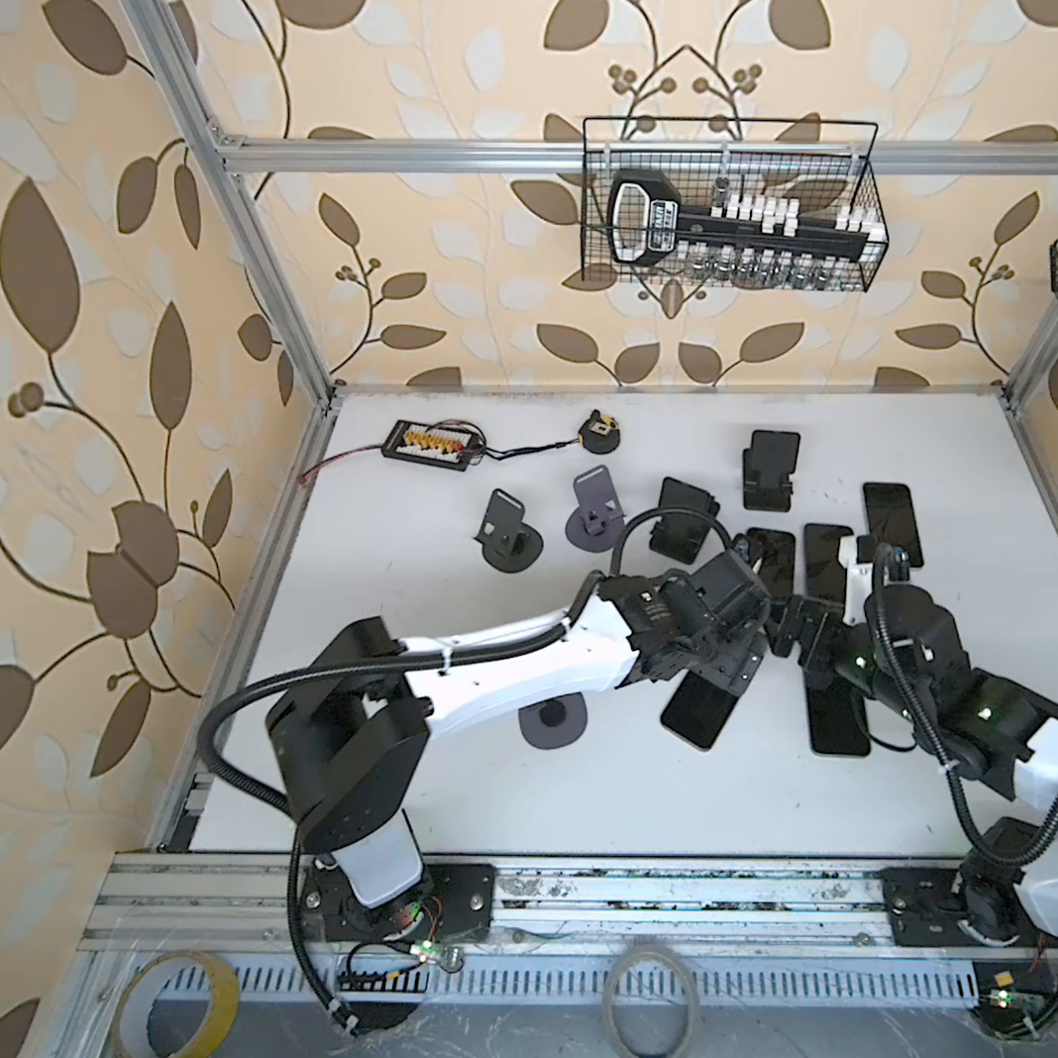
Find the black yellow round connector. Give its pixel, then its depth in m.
(595, 424), 1.144 m
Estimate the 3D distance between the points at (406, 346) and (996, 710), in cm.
99.0
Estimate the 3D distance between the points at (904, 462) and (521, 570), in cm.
60.9
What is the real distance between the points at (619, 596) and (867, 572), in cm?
53.7
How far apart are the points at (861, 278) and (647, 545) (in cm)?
45.4
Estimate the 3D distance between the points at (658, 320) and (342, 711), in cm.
82.1
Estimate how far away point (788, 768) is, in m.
0.844
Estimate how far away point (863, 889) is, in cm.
76.9
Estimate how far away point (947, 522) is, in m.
1.056
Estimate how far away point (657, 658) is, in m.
0.581
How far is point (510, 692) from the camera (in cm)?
49.8
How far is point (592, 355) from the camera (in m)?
1.217
